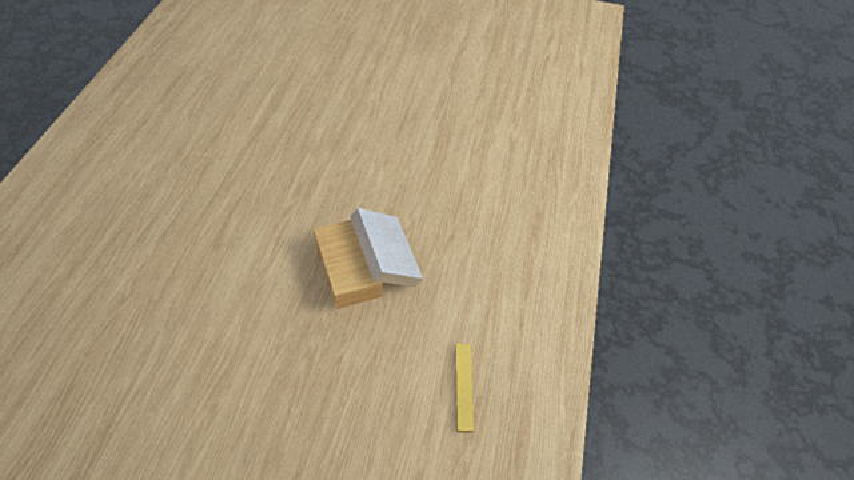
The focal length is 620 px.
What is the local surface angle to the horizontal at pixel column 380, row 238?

About 37 degrees.

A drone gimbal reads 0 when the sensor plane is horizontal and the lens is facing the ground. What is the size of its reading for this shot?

About 37 degrees.

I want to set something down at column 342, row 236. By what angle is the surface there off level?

About 0 degrees.

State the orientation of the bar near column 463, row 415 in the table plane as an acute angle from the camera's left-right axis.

About 89 degrees.

